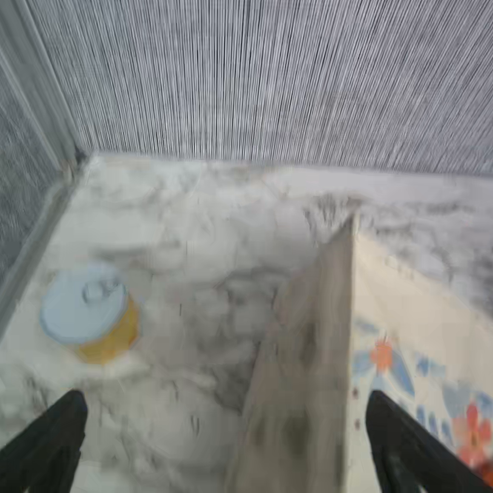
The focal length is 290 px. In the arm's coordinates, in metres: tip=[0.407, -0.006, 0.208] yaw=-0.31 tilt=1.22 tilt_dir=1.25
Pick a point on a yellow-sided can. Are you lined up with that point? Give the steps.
Yellow-sided can: at (89, 314)
Spot straight below the gripper: (214, 475)
Gap right in the picture ≈ -0.107 m
Gap up in the picture ≈ 0.095 m
Picture right, in the arm's axes = (cos(yaw), sin(yaw)) = (cos(-0.31), sin(-0.31)) = (0.952, -0.305)
Picture up, in the arm's axes = (-sin(yaw), cos(yaw)) = (0.305, 0.952)
Move = gap right × picture right + gap up × picture up = -0.107 × (0.952, -0.305) + 0.095 × (0.305, 0.952) = (-0.073, 0.123) m
Goal = tip + move = (0.407, -0.006) + (-0.073, 0.123) = (0.334, 0.117) m
Distance to move = √((-0.073)² + 0.123²) = 0.143 m
Lined up (within 0.02 m)? 0.143 ≥ 0.02, so no
